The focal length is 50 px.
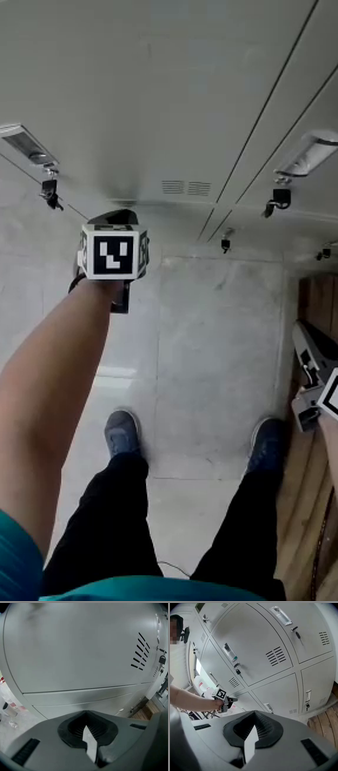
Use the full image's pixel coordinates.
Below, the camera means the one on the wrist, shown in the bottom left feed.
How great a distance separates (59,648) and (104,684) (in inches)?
2.74

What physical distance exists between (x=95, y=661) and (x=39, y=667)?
2.20 inches

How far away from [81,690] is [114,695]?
76 millimetres

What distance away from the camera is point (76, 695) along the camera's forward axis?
0.07 meters

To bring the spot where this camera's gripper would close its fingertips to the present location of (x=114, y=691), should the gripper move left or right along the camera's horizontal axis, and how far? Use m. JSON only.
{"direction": "right", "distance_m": 0.048}

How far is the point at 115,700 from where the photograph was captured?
117mm

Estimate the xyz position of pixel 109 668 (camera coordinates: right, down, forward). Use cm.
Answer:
(3.1, -2.3, 5.5)

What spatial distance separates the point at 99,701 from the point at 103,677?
0.06m

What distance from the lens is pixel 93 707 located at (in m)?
0.11

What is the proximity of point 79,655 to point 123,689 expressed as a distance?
112mm

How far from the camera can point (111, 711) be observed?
169 mm

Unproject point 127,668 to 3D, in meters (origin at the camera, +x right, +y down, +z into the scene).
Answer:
(0.069, -0.030, 0.060)

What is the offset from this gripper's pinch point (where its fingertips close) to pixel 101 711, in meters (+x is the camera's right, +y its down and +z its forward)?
(0.045, 0.022, 0.029)

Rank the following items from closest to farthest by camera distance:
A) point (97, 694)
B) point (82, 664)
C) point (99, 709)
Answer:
point (82, 664) < point (97, 694) < point (99, 709)

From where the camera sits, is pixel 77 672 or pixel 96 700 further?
pixel 96 700

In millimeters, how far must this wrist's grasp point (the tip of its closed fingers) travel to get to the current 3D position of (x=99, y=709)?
40

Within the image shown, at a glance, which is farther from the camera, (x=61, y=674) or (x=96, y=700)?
(x=96, y=700)

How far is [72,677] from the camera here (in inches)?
2.09

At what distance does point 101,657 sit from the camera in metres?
0.04

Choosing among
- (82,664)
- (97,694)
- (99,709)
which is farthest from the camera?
(99,709)

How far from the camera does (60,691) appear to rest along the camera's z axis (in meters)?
0.06

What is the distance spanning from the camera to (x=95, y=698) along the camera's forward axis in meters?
0.09

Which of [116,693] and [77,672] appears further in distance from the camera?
[116,693]

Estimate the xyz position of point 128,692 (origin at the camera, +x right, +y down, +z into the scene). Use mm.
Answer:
(124, 16, 111)

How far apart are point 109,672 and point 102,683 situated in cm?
1.8

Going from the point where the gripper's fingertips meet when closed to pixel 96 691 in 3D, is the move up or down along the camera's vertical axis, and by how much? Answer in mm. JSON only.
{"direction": "up", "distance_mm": 45}

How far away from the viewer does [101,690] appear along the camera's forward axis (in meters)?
0.08
